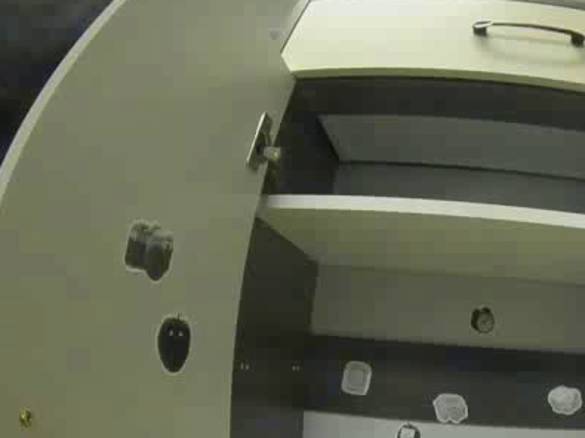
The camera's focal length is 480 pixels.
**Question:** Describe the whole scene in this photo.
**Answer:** A pale piece of furniture with dark inner side panels and open compartments fills most of the view. Several small items with light outlines, including a dark apple-like shape, appear against its surfaces. A metal fitting sits near the edge of the large pale panel on the left.

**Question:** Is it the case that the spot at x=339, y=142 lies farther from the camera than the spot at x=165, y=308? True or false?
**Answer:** true

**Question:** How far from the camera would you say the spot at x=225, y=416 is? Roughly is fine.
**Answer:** ~38 cm

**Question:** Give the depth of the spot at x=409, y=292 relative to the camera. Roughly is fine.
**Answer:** ~64 cm

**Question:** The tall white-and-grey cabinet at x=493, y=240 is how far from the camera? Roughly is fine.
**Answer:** ~46 cm

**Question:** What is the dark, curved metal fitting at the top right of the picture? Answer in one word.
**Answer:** Handle

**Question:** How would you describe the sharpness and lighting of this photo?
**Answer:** The photo is rather soft and dimly lit, with a dull yellowish-green tint.

